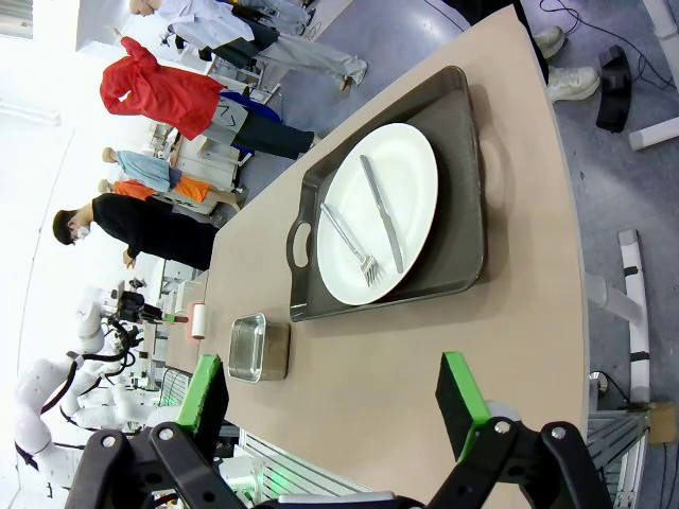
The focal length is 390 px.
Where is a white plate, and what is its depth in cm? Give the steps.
Location: (399, 153)
Endpoints: (347, 303), (407, 124)
Size in pixels = √((407 − 347)² + (303 − 124)²) = 189 px
Real size ≈ 25.6 cm
Distance from the camera = focal length × real size ÷ size in pixels = 390 × 25.6 ÷ 189 = 52.8 cm
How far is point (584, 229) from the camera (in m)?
1.107
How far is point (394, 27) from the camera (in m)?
2.326
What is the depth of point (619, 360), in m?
0.917
